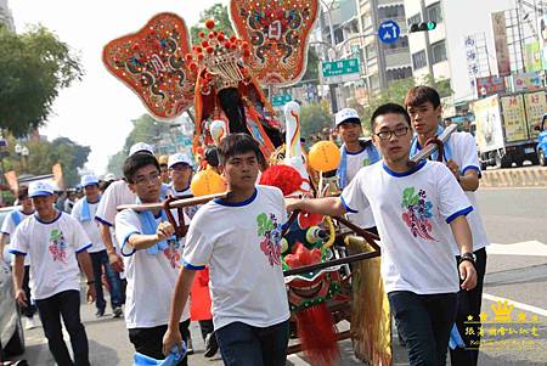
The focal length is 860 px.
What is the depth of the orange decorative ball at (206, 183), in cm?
683.6
